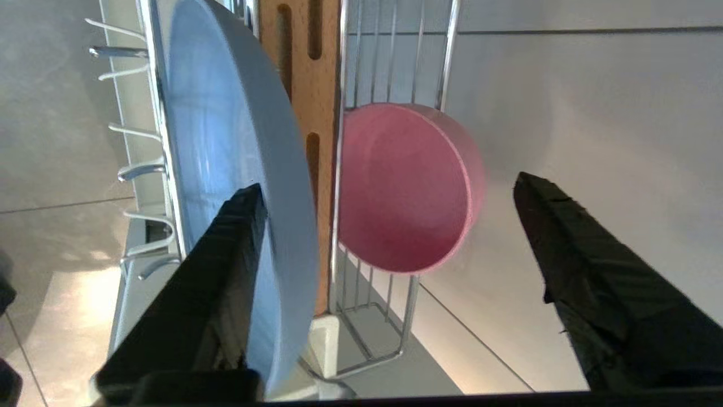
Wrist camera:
- point (60, 225)/point (18, 111) farther from lens: point (60, 225)
- point (64, 76)/point (83, 217) farther from lens: point (83, 217)
- viewer distance to point (20, 62) (mm): 565
- range to point (57, 103) (mm): 605
- lens-to-point (8, 117) distance (mm): 587
- d(point (20, 62), point (83, 217)) (mm): 279
